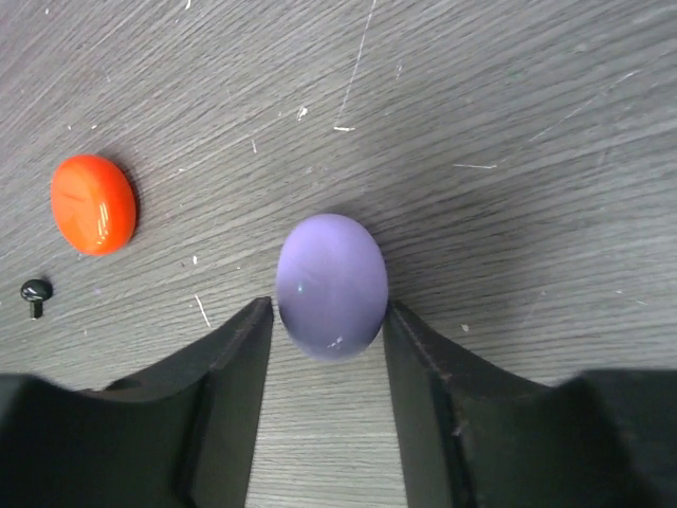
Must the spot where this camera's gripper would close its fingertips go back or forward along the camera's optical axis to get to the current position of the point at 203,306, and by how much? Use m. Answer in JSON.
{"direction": "forward", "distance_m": 0.048}

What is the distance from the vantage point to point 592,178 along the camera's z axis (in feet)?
0.374

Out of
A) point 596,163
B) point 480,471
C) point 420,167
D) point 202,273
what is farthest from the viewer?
point 202,273

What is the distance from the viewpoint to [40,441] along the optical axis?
40mm

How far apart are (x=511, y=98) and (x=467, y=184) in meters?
0.027

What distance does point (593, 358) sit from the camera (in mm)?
122

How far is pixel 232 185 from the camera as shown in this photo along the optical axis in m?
0.175

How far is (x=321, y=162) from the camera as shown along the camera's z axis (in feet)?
0.502

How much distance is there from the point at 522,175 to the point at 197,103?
0.132 m

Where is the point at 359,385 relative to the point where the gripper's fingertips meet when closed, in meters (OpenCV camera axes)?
(0.013, 0.032, 0.014)

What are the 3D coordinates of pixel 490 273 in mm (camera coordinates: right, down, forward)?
(50, 5, 132)

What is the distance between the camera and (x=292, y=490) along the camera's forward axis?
7.57 inches

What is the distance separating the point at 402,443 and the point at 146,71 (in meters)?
0.185

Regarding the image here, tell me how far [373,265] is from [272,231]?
56 millimetres

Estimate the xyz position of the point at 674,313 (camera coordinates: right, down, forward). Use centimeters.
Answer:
(9.2, 1.5, 11.1)

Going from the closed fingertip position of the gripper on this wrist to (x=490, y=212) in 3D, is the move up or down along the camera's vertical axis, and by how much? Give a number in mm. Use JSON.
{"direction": "up", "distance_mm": 32}

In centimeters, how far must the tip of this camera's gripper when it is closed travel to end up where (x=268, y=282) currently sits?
3.7

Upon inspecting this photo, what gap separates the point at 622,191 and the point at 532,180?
0.074ft

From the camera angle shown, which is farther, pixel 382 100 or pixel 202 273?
pixel 202 273

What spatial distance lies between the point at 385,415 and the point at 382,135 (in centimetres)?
10.4

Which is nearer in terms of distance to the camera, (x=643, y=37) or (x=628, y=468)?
(x=628, y=468)

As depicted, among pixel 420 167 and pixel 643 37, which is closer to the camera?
pixel 643 37

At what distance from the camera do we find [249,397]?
115 millimetres

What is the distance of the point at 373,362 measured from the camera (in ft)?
0.520

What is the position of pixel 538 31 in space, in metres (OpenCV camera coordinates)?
(0.057, -0.063, 0.113)

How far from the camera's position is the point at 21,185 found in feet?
0.835

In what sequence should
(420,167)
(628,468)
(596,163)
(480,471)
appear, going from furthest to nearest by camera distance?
(420,167)
(596,163)
(480,471)
(628,468)
